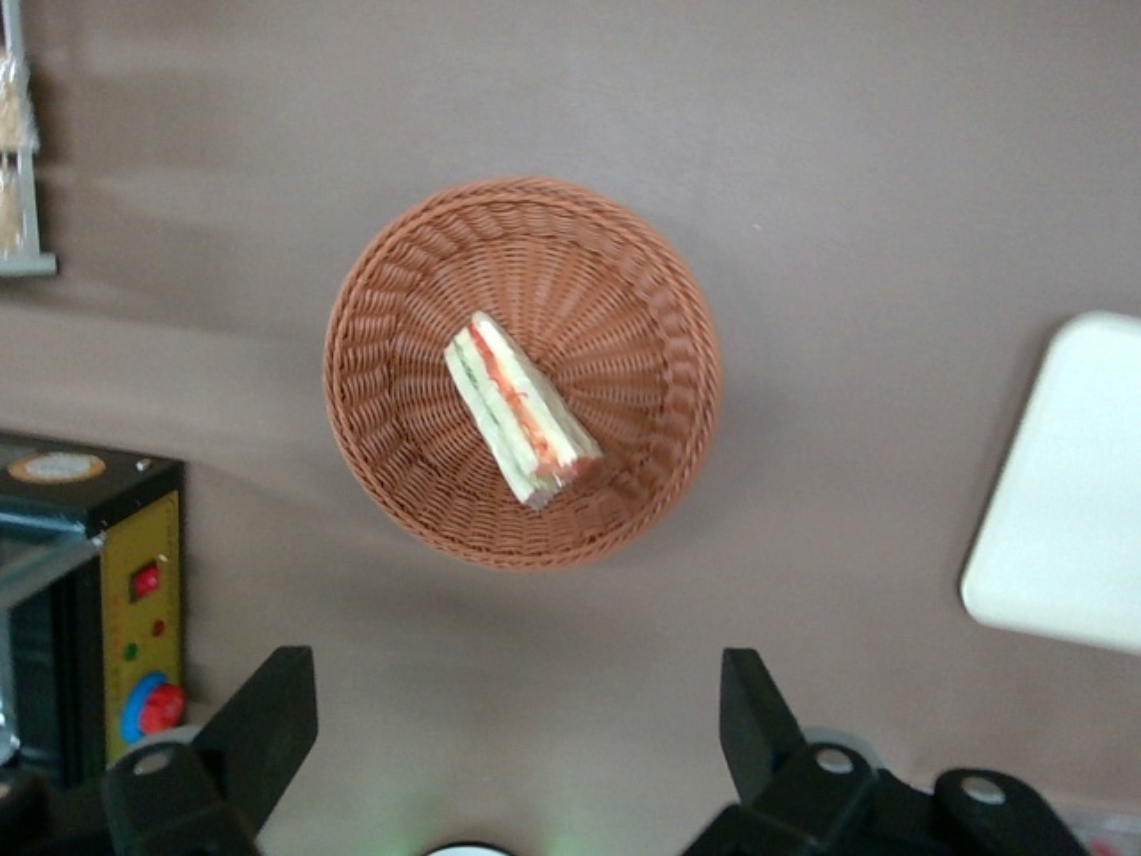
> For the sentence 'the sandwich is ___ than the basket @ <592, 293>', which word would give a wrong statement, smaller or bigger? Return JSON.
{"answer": "bigger"}
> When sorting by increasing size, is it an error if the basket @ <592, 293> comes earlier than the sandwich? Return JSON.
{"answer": "yes"}
